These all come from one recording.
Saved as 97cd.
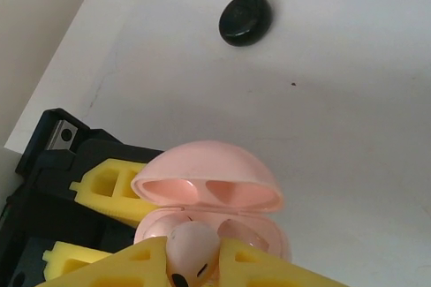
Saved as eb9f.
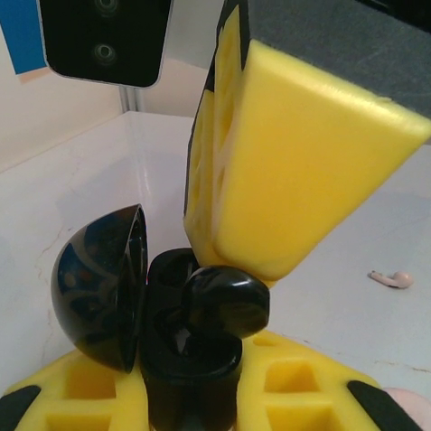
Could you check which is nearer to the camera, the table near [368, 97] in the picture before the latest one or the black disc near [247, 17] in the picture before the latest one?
the table
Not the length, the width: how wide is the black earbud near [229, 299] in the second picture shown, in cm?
around 1.6 cm
